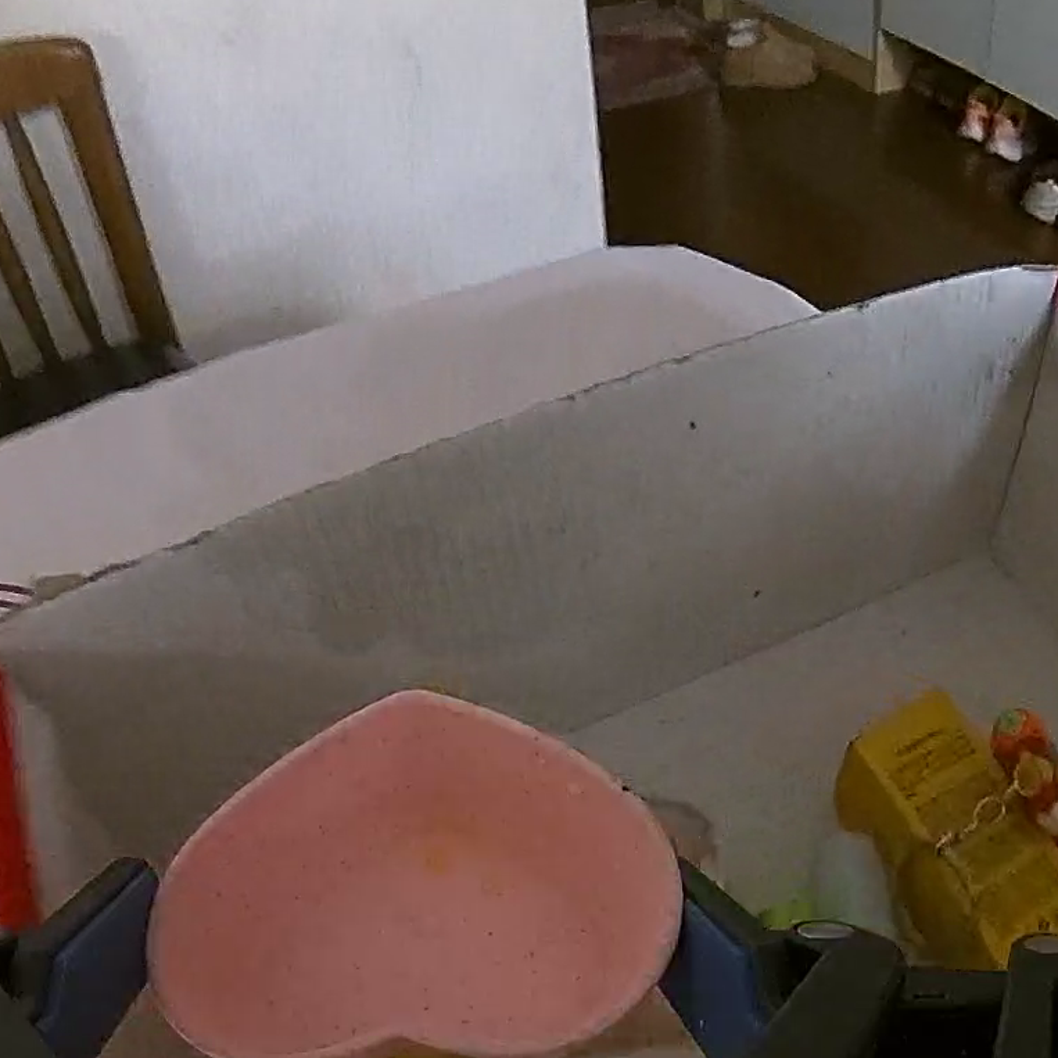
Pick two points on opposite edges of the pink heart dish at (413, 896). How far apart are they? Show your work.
Actual size: about 7.0 cm
Edges: (154, 909), (676, 857)
Size in pixels = sqrt((676 - 154)^2 + (909 - 857)^2) = 525 px
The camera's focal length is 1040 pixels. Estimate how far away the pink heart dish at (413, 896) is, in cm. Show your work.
Depth = focal length * actual size / size in pixels = 1040 * 7.0 / 525 = 13.9 cm
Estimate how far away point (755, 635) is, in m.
0.279
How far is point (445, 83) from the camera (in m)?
1.001
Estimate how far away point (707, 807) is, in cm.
25.8
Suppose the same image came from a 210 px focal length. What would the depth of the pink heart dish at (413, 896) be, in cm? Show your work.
Depth = focal length * actual size / size in pixels = 210 * 7.0 / 525 = 2.8 cm
